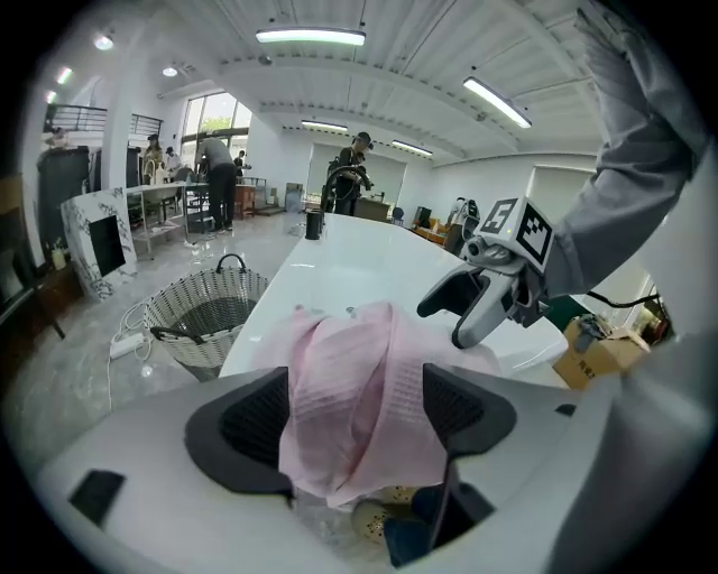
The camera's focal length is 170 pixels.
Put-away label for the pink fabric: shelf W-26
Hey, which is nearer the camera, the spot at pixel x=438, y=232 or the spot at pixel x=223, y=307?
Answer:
spot at pixel x=223, y=307
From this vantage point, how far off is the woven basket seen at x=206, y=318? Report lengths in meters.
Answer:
0.57
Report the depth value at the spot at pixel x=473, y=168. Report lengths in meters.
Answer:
3.51
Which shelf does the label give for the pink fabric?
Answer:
Shelf W-26
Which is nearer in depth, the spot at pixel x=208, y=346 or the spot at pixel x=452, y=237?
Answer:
spot at pixel x=208, y=346
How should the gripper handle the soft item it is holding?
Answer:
Hold it gently but firmly by a gathered fold, and keep it from snagging on anything as it moves.
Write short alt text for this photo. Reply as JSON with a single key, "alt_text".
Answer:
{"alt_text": "Wide-angle view of a gripper holding pink fabric beside a white table in a bright workshop."}
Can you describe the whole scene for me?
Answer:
This is a fisheye view of a bright indoor workspace with a white ceiling and long strip lights. In front, a gripper holds pink fabric by a glossy white table, with a second gripper carrying a black-and-white marker cube close by. A basket stands on the floor to the left, and several people are standing farther back in the room.
